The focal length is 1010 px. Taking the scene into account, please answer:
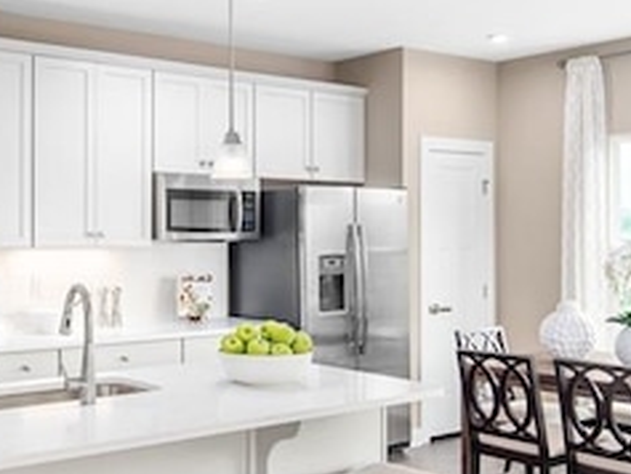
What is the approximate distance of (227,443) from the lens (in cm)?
313

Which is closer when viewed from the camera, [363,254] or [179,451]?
[179,451]

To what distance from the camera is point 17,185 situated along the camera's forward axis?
523 cm

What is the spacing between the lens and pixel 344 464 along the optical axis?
11.5 feet

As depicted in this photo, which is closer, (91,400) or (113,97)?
(91,400)

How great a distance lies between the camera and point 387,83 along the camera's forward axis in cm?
692

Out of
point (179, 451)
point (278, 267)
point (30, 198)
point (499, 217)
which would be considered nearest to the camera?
point (179, 451)

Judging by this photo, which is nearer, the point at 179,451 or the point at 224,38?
the point at 179,451

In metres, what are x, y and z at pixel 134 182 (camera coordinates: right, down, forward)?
(-1.03, -0.30, 5.75)

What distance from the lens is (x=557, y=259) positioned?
707cm

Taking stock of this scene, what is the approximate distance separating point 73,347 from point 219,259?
5.39ft

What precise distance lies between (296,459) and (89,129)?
2830 millimetres

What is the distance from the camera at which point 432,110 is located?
701 cm

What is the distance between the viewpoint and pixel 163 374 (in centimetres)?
364

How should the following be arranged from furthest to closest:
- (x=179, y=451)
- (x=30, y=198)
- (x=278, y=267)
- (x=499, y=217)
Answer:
(x=499, y=217) → (x=278, y=267) → (x=30, y=198) → (x=179, y=451)

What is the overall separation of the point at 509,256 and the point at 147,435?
5.18 meters

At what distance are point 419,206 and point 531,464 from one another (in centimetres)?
247

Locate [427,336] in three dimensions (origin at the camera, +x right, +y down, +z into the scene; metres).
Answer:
(0.75, 0.69, 6.97)

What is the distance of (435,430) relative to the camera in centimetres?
703

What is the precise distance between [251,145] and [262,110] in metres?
0.25

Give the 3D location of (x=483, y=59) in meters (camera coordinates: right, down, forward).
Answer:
(1.14, -1.19, 7.36)

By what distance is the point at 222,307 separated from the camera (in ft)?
21.6

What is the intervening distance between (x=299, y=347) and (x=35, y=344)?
6.88ft
